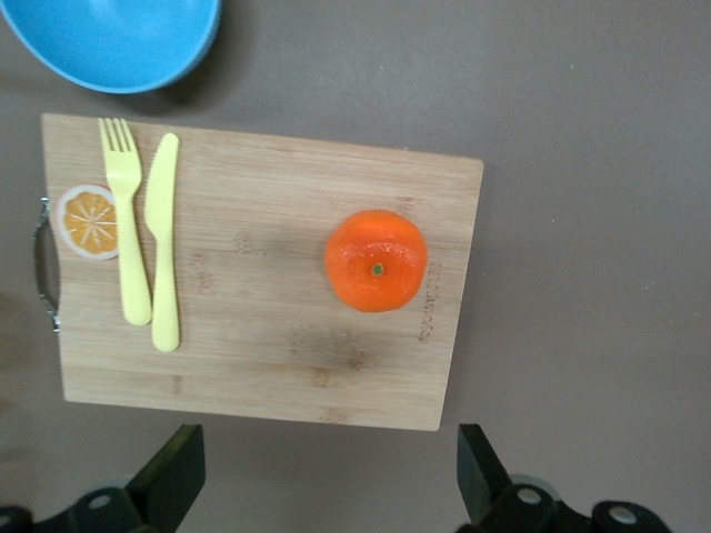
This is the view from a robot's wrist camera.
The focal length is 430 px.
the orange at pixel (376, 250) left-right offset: 0.8 inches to the right
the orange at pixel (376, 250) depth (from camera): 11.3 inches
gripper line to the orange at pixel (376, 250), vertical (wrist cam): 2.6 inches up
